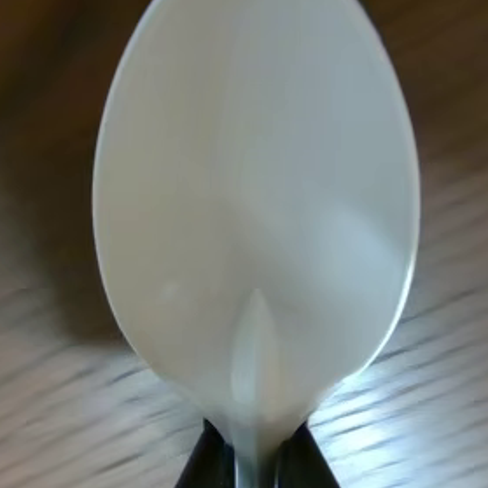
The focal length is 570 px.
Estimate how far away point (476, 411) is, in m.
0.09
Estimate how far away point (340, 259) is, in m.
0.07
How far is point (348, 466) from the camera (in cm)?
9.6
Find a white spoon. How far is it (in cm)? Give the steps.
Position in the image: (256, 198)
Edge pixels: (100, 266), (411, 266)
Size in pixels = 411 − 100 = 311 px
Physical size ≈ 4.0 cm
Distance from the camera = focal length × physical size ÷ size in pixels = 570 × 4.0 ÷ 311 = 7.3 cm
